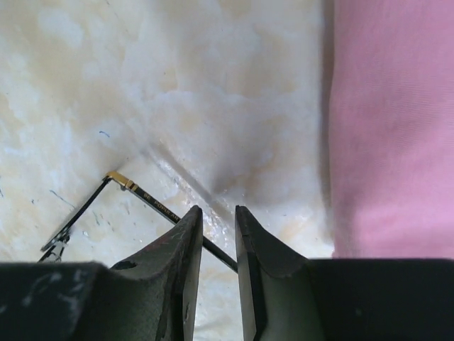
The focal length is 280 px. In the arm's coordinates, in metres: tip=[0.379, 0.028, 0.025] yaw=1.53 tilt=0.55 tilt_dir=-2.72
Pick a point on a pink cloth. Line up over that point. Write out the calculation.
Pink cloth: pixel (391, 114)
Where the gripper would land: (225, 201)
Error right in the picture ~ 0.067 m
Error up in the picture ~ 0.059 m
Picture right, in the arm's axes = (cos(yaw), sin(yaw)) = (cos(1.53), sin(1.53)) = (0.041, 0.999)
Picture up, in the arm's axes = (-sin(yaw), cos(yaw)) = (-0.999, 0.041)
Move = error right * picture right + error up * picture up = 0.067 * (0.041, 0.999) + 0.059 * (-0.999, 0.041) = (-0.056, 0.069) m
New position = tip + move = (0.379, 0.028) + (-0.056, 0.069) = (0.323, 0.097) m
Length of the move = sqrt((-0.056)**2 + 0.069**2) = 0.089 m
Lined up already (within 0.02 m)? 0.089 >= 0.02, so no
